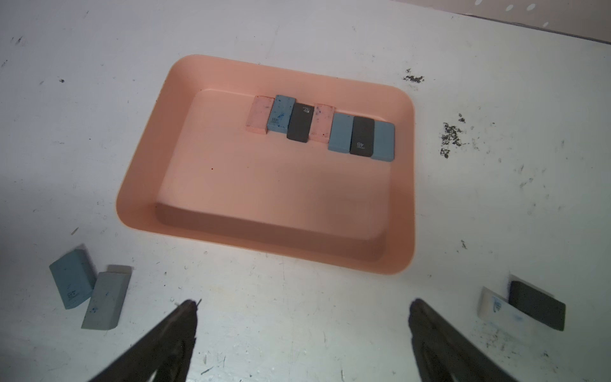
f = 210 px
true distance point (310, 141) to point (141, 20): 30.1 centimeters
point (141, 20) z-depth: 30.9 centimeters
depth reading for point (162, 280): 21.1 centimeters
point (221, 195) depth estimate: 23.6 centimeters
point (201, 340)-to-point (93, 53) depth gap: 9.0 centimeters
